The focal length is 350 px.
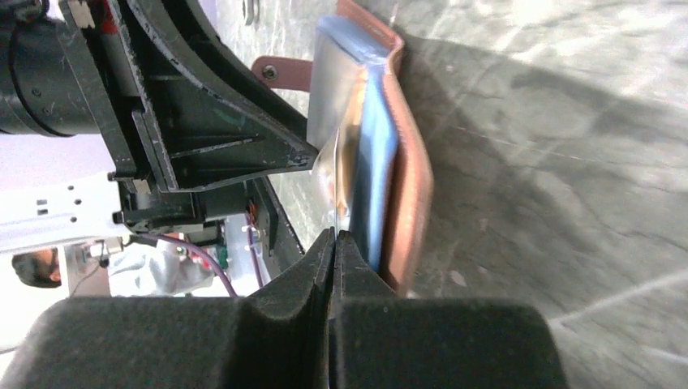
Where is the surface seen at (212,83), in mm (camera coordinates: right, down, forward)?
(-65, -52, 166)

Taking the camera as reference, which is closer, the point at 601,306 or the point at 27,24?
the point at 601,306

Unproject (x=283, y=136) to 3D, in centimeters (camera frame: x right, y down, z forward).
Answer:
(-3.7, -3.1, 19.4)

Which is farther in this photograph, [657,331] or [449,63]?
[449,63]

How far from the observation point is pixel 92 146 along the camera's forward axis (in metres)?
0.610

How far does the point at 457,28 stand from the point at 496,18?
0.017 meters

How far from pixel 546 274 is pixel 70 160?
2.419ft

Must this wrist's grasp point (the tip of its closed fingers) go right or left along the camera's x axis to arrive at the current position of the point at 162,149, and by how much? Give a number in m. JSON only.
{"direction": "left", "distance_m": 0.088}

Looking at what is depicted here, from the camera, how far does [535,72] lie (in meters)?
0.100

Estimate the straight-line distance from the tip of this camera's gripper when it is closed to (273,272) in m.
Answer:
0.313

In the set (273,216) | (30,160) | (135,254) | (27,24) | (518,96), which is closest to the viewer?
(518,96)

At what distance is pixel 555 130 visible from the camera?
0.097 meters

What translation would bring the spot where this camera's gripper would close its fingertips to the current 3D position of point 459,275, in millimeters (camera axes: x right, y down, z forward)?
(50, 15, -8)

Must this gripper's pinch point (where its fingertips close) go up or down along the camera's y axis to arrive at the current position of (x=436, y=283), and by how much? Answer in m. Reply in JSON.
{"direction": "down", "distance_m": 0.021}

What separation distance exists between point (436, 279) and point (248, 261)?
0.485 m

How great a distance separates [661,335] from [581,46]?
0.072 meters

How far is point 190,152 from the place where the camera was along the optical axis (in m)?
0.183

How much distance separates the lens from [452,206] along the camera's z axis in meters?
0.139

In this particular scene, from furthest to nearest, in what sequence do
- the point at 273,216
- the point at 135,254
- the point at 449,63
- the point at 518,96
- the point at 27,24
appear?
1. the point at 135,254
2. the point at 273,216
3. the point at 27,24
4. the point at 449,63
5. the point at 518,96

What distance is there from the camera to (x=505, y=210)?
0.117m

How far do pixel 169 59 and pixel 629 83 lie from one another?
0.162 metres

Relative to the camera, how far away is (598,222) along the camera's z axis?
90 mm

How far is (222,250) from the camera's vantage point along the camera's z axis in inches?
36.93

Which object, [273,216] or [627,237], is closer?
[627,237]

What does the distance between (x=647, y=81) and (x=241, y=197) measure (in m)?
0.416

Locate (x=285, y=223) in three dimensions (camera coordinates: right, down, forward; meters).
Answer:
(-0.068, 0.031, 0.366)

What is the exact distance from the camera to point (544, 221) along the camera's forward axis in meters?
0.104
